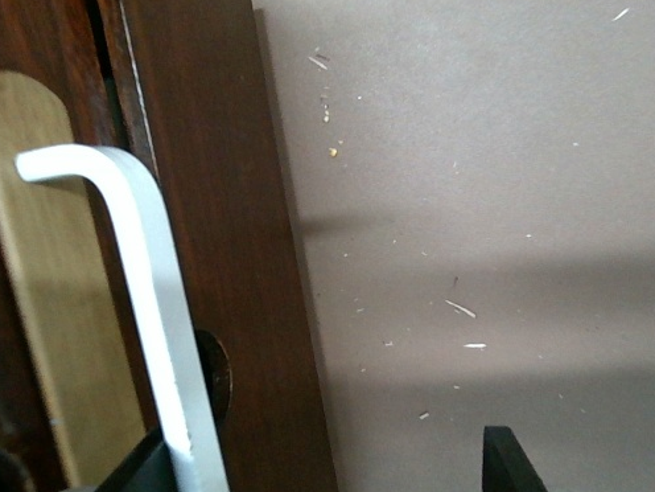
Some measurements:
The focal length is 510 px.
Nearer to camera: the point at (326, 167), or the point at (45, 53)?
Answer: The point at (45, 53)
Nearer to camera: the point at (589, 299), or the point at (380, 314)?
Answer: The point at (589, 299)
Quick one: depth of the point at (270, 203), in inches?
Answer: 9.7 in
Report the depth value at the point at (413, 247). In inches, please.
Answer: 10.1 in
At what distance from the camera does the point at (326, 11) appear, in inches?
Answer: 9.9 in
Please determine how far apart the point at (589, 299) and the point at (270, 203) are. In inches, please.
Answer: 6.2 in
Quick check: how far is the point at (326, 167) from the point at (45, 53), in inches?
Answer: 5.7 in
